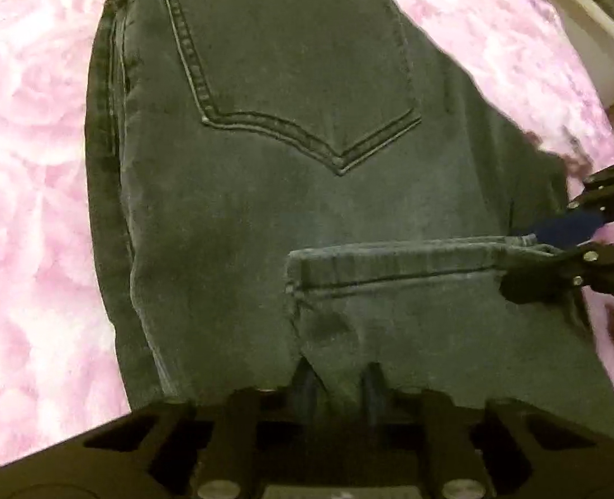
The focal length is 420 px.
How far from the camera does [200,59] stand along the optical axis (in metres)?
0.182

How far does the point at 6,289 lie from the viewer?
0.137m

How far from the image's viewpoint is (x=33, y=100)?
18.0cm

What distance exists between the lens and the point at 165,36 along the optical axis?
18.1 cm

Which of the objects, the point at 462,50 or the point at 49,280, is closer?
the point at 49,280

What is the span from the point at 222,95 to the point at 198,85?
0.013m

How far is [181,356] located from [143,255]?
0.039m

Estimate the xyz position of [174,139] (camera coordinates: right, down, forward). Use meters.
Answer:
(-0.056, -0.046, 0.164)

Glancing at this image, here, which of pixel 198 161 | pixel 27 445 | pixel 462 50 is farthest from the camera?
pixel 462 50

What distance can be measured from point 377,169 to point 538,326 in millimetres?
114

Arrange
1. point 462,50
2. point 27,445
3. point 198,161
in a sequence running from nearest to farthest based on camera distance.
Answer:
point 27,445 → point 198,161 → point 462,50

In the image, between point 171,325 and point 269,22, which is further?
point 269,22

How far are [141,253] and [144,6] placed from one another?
0.138 metres

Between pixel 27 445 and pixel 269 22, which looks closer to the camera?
pixel 27 445

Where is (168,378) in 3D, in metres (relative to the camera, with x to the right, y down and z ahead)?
(-0.047, 0.042, 0.130)

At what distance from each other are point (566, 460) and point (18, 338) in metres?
0.175

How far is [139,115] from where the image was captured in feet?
0.539

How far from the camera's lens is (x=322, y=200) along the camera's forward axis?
0.177 meters

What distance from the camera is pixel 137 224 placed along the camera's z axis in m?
0.147

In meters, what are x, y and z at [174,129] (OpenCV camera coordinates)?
(-0.057, -0.051, 0.166)

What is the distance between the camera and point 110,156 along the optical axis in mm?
165

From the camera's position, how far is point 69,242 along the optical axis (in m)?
0.153
